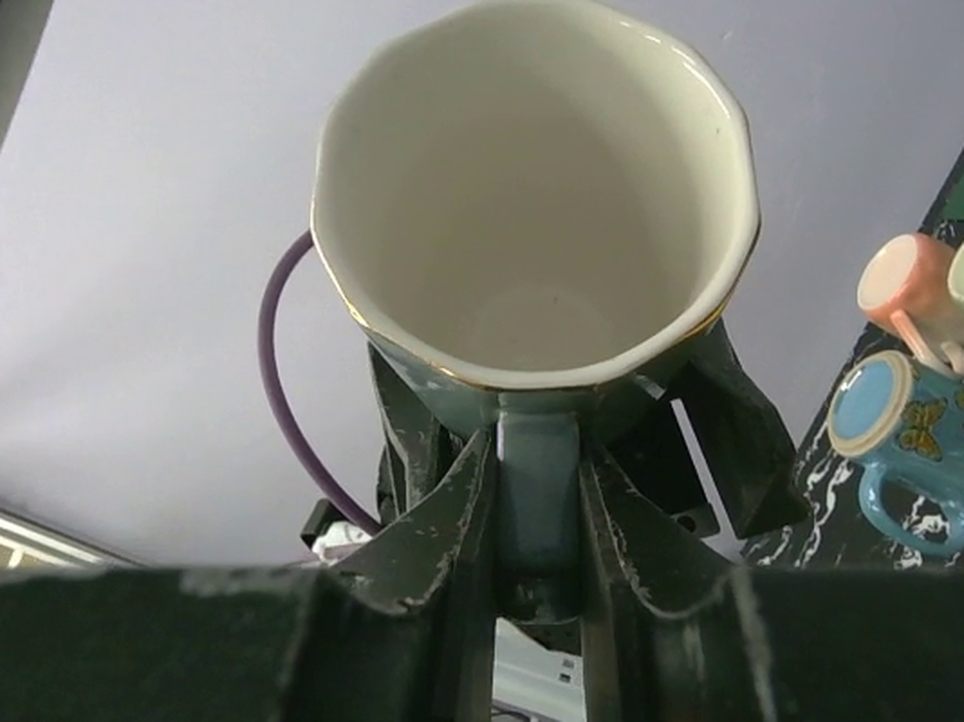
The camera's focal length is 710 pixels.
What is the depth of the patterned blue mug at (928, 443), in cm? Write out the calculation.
True span ≈ 11.6 cm
Endpoints: (883, 533), (959, 384)
Span in the image = √((959 - 883)² + (533 - 384)²) = 167 px
Distance from the camera = focal length · true span / span in the image = 710 · 11.6 / 167 = 49.3 cm
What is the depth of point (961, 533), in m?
0.492
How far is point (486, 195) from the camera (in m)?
0.158
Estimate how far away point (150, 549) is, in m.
0.808
